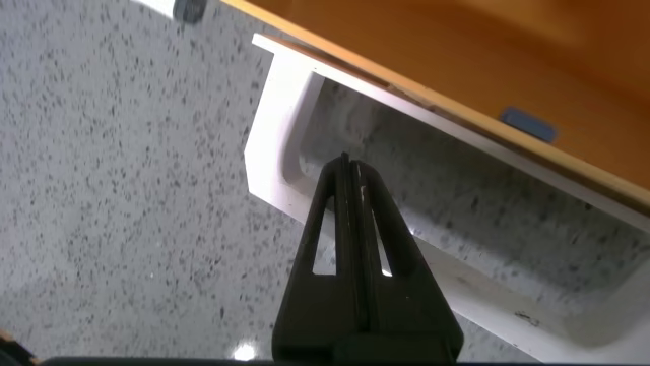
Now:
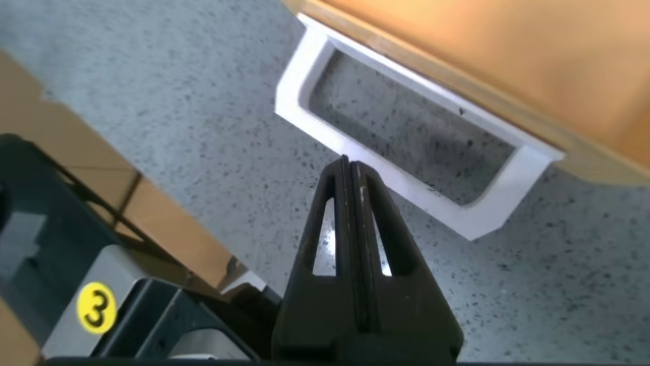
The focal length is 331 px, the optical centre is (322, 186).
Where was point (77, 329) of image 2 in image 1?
out of view
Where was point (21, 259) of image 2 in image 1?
out of view
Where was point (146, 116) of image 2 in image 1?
[54, 330]
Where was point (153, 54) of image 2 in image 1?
[39, 269]
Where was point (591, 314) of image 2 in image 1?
out of view
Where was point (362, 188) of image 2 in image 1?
on the gripper
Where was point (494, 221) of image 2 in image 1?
out of view
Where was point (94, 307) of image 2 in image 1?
out of view
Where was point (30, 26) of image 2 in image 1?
out of view
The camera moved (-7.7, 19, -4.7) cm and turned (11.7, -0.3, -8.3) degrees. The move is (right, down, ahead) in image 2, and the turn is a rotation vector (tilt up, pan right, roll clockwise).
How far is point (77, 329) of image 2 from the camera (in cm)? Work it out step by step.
Match in image 1: out of view, so can't triangulate
Depth by eye ≈ 32.1 cm
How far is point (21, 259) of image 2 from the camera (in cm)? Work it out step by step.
Match in image 1: out of view, so can't triangulate
Depth by eye ≈ 35.2 cm
